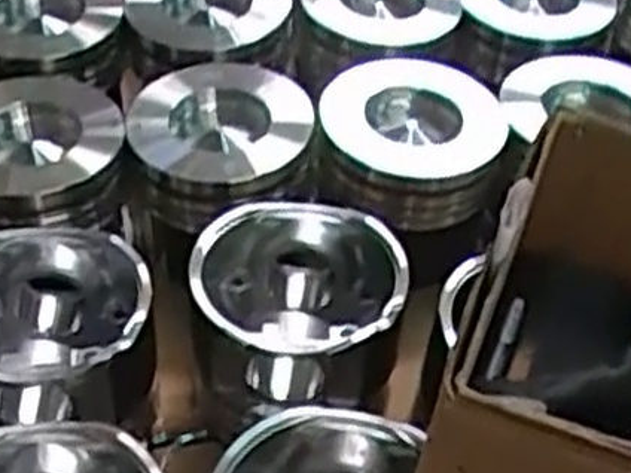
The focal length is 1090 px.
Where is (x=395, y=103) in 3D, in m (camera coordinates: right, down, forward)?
(0.049, -0.082, 0.689)

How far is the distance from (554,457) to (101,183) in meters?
0.340

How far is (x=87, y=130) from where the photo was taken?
66.5cm

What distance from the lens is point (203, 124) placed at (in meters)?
0.680

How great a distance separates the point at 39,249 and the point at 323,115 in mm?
196

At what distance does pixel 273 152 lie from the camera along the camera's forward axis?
70.0cm

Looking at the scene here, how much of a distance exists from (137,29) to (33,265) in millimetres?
227

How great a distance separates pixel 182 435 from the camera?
604 mm

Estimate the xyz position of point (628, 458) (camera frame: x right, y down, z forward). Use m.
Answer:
(0.107, 0.076, 0.372)

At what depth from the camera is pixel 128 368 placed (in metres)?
0.540

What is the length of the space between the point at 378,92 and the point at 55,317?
9.64 inches

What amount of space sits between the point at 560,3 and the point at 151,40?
0.940ft

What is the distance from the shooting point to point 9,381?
52.0cm

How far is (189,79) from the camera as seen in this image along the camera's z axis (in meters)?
0.693

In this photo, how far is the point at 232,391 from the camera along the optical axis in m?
0.557

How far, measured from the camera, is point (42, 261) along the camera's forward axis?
0.575 m

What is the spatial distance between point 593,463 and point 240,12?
1.527 feet

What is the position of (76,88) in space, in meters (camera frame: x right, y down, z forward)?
(-0.154, -0.095, 0.703)
